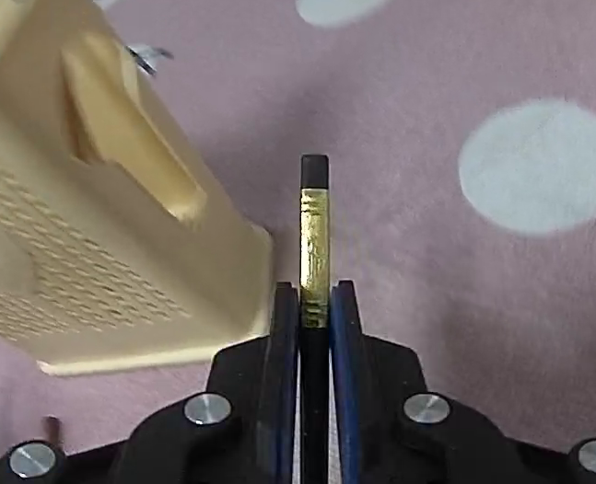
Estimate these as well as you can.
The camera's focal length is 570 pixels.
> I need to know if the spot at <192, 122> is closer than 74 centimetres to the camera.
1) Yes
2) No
1) Yes
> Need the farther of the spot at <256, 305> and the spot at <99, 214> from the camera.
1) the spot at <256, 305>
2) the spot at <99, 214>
1) the spot at <256, 305>
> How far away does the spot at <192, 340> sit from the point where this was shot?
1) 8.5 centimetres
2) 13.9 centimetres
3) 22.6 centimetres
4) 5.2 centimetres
3) 22.6 centimetres
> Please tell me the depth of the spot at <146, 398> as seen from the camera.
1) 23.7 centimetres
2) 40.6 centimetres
1) 23.7 centimetres
